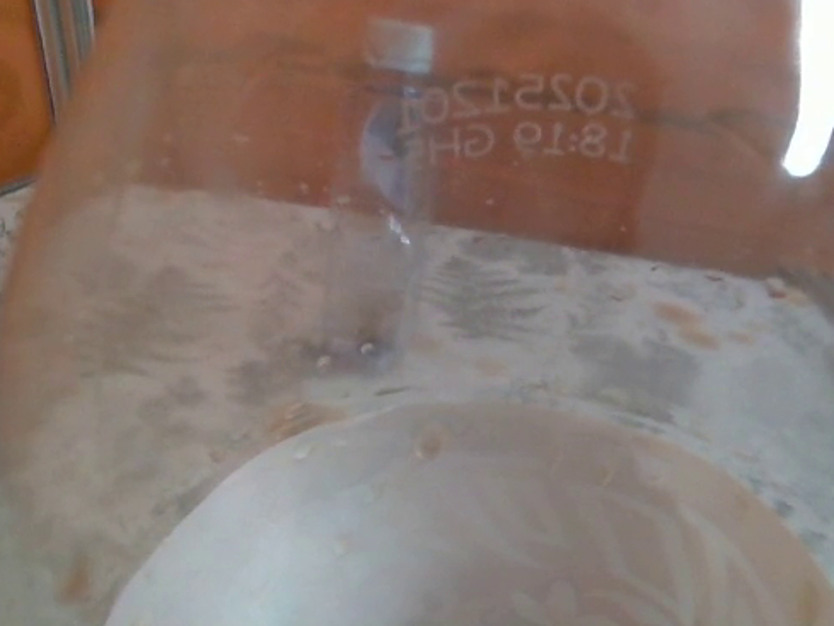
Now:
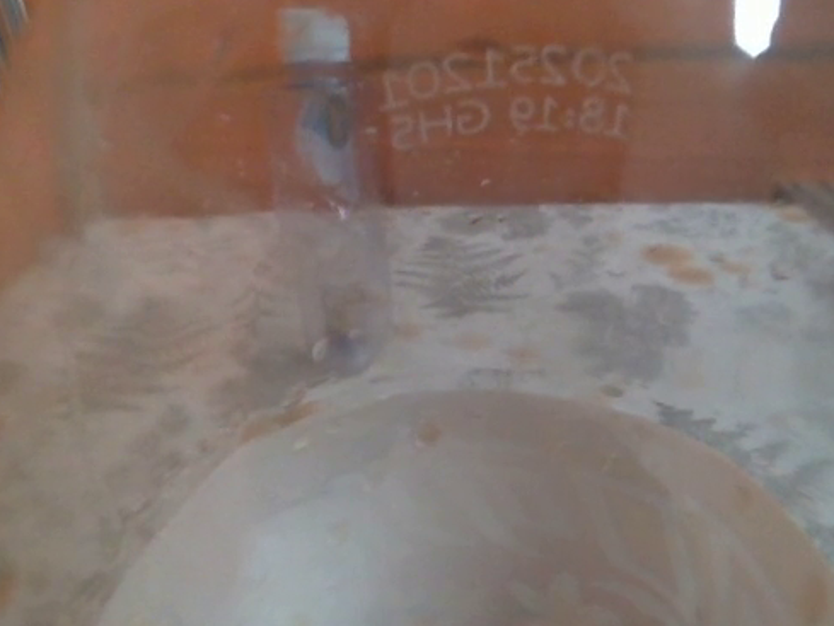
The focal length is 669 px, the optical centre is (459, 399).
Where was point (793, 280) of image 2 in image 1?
[792, 361]
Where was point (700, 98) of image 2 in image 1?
[725, 172]
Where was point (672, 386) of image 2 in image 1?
[677, 441]
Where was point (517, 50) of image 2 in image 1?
[563, 95]
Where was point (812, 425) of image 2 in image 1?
[804, 500]
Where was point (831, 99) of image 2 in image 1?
out of view
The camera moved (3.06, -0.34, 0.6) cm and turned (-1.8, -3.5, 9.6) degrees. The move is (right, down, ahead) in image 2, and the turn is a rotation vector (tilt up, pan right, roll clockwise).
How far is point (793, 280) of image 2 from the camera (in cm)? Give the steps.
In image 1: (792, 361)
Lens distortion: small
With the camera's turn undone = (792, 361) rotated by (1.8, 3.5, -9.6) degrees = (832, 278)
Parallax in x = 832 - 793 = 39 px
Pixels from centre = 832 - 459 = 373 px
Depth = (focal length · move right - pixels from centre · move ahead) / parallax = (669 · 3.06 - 373 · 0.6) / 39 = (2047.14 - 223.8) / 39 = 1823.34 / 39 = 46.8 cm
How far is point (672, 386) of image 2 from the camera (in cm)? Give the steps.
In image 1: (677, 441)
Lens distortion: small
With the camera's turn undone = (677, 441) rotated by (1.8, 3.5, -9.6) degrees = (725, 380)
Parallax in x = 725 - 672 = 53 px
Pixels from centre = 725 - 459 = 266 px
Depth = (focal length · move right - pixels from centre · move ahead) / parallax = (669 · 3.06 - 266 · 0.6) / 53 = (2047.14 - 159.6) / 53 = 1887.54 / 53 = 35.6 cm
